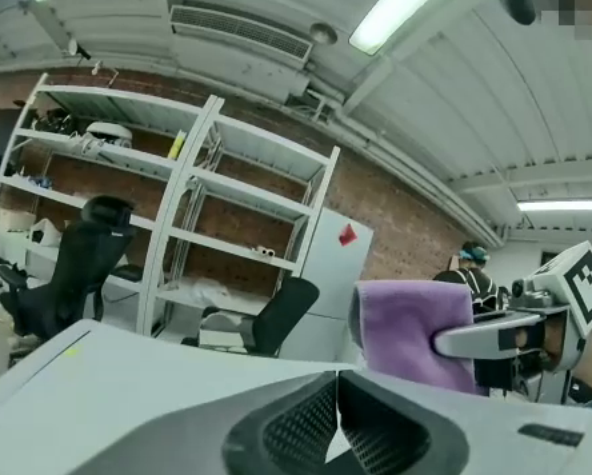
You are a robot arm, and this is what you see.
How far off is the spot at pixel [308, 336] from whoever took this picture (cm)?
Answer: It's about 157 cm away.
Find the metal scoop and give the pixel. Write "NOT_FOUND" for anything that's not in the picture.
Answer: NOT_FOUND
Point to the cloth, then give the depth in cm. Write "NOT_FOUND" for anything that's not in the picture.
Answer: [406, 328], 16 cm
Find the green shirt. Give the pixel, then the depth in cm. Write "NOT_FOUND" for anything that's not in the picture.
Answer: NOT_FOUND
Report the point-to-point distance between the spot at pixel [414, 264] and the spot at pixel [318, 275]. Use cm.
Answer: Roughly 181 cm.
